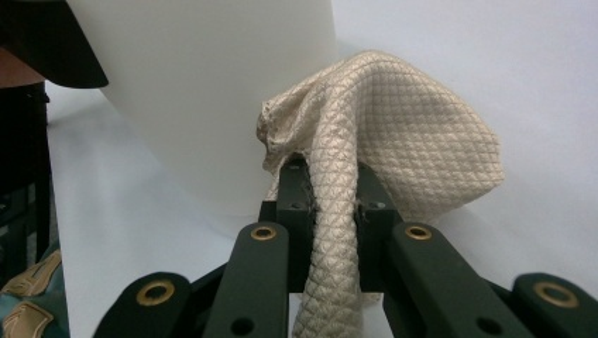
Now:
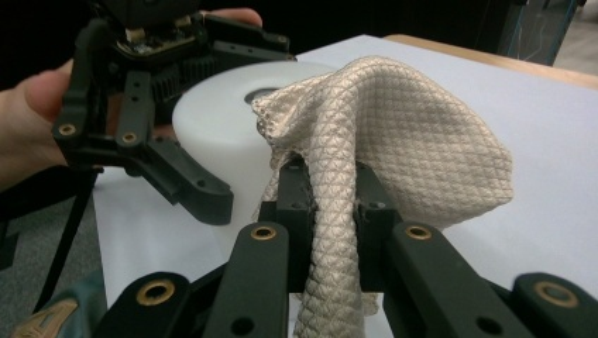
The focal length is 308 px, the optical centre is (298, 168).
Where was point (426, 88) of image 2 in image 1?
moved
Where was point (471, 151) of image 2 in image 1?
moved
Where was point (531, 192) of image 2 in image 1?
[584, 53]
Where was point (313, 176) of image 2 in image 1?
moved
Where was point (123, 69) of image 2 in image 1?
out of view
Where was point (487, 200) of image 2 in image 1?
moved
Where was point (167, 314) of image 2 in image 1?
on the gripper
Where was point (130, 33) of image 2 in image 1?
out of view
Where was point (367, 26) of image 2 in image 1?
out of view
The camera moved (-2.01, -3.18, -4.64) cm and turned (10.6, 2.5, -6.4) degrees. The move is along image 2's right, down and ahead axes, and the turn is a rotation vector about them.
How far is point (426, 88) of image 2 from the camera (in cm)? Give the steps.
Same point in image 1: it moved, so can't triangulate
Depth ~ 9.3 cm
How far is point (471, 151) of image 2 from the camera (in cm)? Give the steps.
Same point in image 1: it moved, so can't triangulate
Depth ~ 9.7 cm
